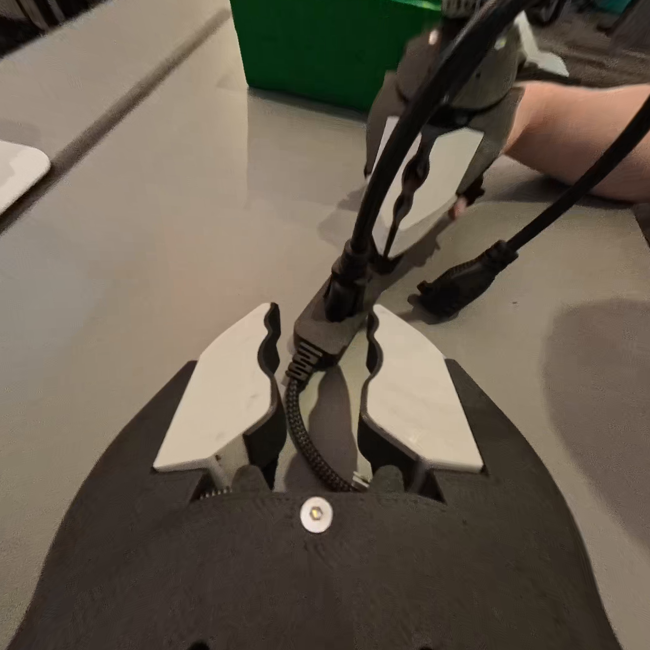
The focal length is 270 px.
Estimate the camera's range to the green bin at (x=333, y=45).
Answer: The depth is 29.5 cm.
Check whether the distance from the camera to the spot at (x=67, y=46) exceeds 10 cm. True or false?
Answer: True
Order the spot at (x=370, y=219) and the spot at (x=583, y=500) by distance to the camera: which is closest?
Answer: The spot at (x=370, y=219) sits closer.
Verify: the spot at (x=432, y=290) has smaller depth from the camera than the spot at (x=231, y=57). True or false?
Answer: True
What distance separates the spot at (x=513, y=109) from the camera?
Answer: Maybe 16.9 cm.
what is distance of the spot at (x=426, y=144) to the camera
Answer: Roughly 19.3 cm.
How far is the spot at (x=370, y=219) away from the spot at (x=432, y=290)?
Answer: I'd say 10.4 cm.
